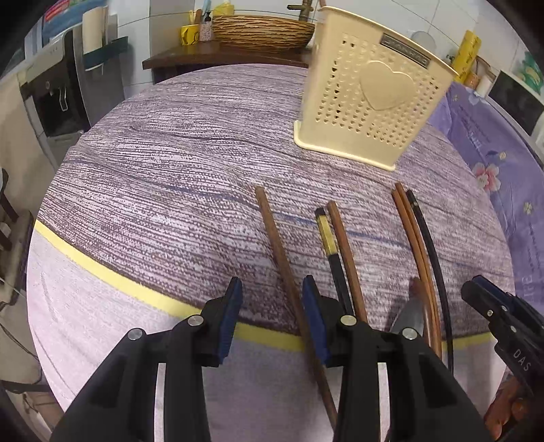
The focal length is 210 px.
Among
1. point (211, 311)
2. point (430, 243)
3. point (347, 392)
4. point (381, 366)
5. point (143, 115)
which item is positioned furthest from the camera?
point (143, 115)

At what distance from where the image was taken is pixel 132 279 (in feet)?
0.386

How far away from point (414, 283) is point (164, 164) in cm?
24.9

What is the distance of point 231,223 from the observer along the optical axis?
15.1 centimetres

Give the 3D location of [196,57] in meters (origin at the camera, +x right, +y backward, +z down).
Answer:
(-0.247, -0.470, -0.551)

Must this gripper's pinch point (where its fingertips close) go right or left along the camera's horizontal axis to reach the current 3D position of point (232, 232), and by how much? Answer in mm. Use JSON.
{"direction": "left", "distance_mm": 29}

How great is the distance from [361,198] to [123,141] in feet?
0.894

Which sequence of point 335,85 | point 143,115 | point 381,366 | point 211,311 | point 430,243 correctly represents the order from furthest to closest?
point 143,115
point 430,243
point 335,85
point 381,366
point 211,311

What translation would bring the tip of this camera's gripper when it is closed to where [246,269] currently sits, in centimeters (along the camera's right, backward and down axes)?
(-1.7, -0.5, -0.8)

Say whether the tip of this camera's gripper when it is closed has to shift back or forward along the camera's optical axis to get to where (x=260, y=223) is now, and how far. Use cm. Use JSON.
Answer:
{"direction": "forward", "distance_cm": 2.4}

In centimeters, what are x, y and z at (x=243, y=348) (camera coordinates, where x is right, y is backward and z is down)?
(-1.7, -10.9, 7.2)

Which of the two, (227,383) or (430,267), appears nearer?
(227,383)

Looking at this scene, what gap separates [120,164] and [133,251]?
10.9cm

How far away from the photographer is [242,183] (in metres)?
0.174

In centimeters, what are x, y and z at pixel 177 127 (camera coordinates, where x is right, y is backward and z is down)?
(-11.1, -20.7, -11.9)

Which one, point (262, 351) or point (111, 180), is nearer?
point (262, 351)

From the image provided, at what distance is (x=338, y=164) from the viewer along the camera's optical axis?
0.681 ft

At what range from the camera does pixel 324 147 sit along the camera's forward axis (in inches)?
8.39

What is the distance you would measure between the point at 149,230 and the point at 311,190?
0.455 feet

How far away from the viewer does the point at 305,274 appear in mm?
139

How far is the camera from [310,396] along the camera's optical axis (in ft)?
0.314

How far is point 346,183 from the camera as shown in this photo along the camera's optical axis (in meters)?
0.191

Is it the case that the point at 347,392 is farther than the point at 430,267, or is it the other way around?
the point at 430,267

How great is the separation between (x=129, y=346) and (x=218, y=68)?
500 mm

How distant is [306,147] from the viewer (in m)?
0.212

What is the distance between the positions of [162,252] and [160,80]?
2.732ft

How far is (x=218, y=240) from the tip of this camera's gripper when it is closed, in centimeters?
4.8
